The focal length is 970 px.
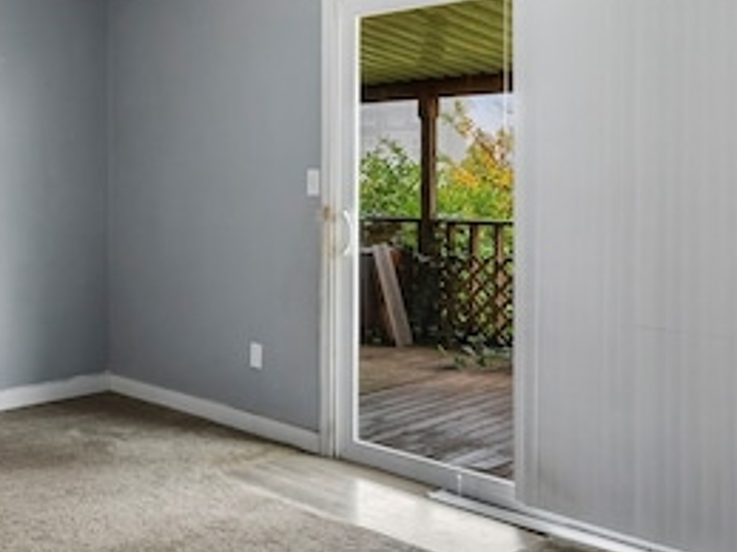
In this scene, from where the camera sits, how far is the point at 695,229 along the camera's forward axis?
10.4 feet

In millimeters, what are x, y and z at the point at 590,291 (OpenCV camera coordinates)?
(704, 42, 3399)

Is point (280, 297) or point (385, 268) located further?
point (385, 268)

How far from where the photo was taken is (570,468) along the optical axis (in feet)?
11.4

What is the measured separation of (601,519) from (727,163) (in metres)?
1.22

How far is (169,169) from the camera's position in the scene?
189 inches

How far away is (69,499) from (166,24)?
2.44 metres

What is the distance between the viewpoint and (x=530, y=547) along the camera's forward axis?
337 centimetres

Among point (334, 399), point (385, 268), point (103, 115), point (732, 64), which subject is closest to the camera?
point (732, 64)

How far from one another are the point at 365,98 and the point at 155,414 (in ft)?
14.6

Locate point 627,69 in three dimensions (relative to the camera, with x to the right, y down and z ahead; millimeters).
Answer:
(798, -664, 3245)

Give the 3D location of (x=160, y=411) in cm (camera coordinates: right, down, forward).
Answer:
(-106, 68, 483)

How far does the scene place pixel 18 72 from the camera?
459 centimetres

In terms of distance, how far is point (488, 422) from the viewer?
499cm

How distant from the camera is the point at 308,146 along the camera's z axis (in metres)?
4.23

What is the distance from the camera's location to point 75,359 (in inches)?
198

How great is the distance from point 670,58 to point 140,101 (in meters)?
2.74

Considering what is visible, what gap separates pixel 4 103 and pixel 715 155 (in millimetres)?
3205

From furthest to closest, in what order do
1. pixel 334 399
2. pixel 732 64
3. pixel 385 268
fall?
pixel 385 268, pixel 334 399, pixel 732 64

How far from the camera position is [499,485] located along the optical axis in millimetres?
3765

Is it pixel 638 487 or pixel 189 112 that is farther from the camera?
pixel 189 112

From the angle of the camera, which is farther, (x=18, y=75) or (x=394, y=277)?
(x=394, y=277)

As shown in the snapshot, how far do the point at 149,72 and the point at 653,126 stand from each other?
265cm
